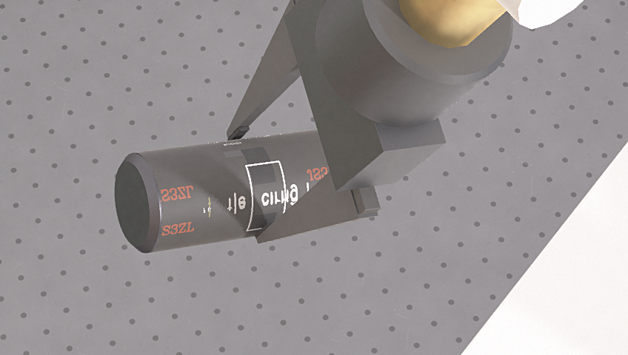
Query: What's the camera's distance to the point at column 230, row 293?
Result: 209.8 centimetres.
Query: What's the camera's distance to the can seen at column 214, row 188?
Result: 94.6 centimetres.
Query: What's the camera's distance to the point at column 518, row 3?
Result: 71.3 centimetres.
Query: What's the camera's distance to the point at column 158, row 339?
Result: 206.7 centimetres.
